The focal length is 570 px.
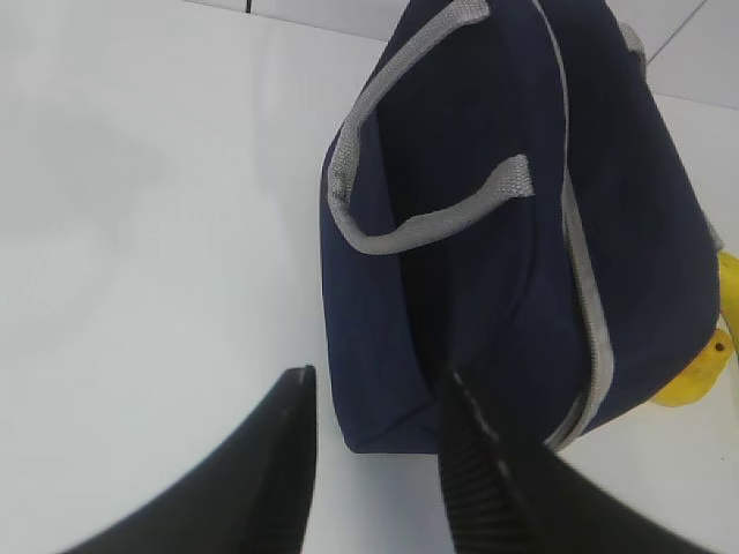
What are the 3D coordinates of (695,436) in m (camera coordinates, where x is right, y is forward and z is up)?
(0.256, 0.450, -0.140)

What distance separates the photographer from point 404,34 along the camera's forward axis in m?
0.320

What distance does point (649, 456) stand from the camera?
431mm

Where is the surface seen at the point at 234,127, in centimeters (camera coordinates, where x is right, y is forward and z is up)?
(-11.1, 47.2, 10.9)

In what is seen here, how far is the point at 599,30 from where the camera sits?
0.909 feet

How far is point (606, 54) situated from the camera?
276mm

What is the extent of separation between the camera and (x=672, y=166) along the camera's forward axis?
261 millimetres

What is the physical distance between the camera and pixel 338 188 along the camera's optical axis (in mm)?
339

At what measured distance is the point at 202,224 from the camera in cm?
42.2

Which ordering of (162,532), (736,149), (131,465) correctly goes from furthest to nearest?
(736,149)
(131,465)
(162,532)

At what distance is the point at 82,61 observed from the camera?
1.507 ft

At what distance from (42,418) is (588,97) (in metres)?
0.348

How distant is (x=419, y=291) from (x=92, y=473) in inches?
8.56

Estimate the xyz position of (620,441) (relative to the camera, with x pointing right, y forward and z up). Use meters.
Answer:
(0.189, 0.430, -0.138)

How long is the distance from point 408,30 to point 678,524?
38.8 cm

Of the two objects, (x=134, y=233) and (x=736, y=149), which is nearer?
(x=134, y=233)

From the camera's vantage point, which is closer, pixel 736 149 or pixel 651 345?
pixel 651 345

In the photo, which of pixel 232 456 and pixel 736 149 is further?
pixel 736 149

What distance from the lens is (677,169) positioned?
0.858 feet

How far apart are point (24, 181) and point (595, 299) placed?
37.8cm

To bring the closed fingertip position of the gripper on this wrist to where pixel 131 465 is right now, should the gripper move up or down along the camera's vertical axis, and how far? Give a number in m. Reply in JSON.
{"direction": "down", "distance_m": 0.090}

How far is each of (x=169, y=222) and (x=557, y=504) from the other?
0.388 metres

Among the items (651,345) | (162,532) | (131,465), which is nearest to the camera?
(162,532)

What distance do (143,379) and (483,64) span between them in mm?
274

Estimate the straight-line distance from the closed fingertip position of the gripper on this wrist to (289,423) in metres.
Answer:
0.033

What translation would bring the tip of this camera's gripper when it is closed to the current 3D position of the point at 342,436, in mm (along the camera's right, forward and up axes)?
(-20, 255, -86)

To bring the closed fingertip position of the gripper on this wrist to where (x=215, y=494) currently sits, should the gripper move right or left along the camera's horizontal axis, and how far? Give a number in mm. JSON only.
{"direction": "left", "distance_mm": 22}
